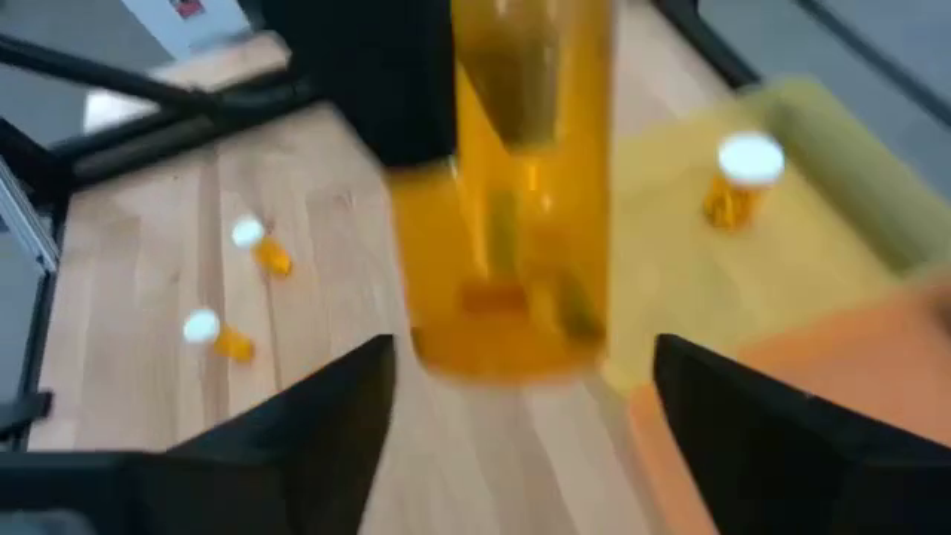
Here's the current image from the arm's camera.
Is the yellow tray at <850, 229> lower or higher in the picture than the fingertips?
Higher
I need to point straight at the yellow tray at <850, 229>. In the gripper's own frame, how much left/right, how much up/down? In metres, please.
Right by 0.29 m, then down by 0.05 m
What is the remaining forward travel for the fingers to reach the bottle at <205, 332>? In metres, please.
0.23 m
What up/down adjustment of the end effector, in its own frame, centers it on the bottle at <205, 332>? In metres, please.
Down by 0.12 m
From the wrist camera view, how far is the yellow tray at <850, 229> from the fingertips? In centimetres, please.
40 cm
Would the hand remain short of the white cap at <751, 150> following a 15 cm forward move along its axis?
Yep
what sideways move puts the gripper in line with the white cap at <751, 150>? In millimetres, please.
Right by 195 mm
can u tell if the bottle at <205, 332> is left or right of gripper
Left
